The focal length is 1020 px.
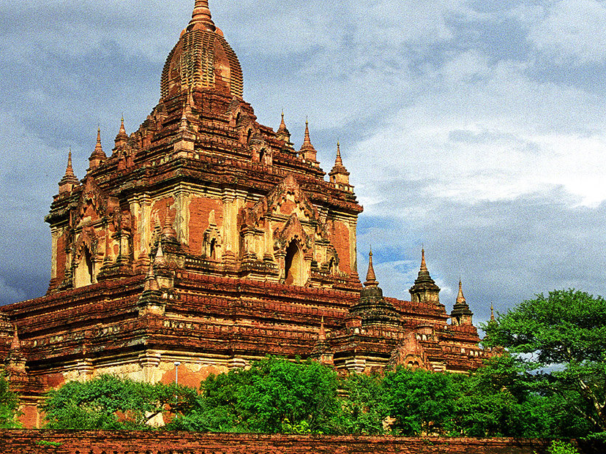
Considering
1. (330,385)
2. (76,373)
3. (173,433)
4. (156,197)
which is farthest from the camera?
(156,197)

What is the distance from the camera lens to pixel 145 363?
34.3 meters

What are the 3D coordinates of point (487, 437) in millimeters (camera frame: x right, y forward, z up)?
(5469, 30162, -6241)

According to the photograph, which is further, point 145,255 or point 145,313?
point 145,255

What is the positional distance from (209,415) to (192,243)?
1337 cm

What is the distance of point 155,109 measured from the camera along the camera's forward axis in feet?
160

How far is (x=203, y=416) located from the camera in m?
29.6

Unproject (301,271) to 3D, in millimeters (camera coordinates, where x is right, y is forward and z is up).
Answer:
(-82, 44651, -1963)

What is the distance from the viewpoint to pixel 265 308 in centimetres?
3954

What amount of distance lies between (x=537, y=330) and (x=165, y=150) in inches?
780

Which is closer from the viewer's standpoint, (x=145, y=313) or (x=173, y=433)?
(x=173, y=433)

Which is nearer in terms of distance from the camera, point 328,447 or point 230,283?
point 328,447

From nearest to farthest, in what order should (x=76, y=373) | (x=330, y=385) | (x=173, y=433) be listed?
(x=173, y=433)
(x=330, y=385)
(x=76, y=373)

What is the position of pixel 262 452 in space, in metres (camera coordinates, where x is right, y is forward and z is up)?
(-0.96, 23.82, -5.30)

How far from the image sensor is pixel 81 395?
30.1 metres

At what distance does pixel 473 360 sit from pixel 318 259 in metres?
8.66

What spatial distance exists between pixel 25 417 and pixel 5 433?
16650mm

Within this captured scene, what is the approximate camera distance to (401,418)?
3112cm

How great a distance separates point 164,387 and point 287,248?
1359 cm

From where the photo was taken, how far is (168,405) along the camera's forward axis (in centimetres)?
3263

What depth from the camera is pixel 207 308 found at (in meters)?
37.9

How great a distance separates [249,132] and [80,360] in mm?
15512

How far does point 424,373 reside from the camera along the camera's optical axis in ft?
104
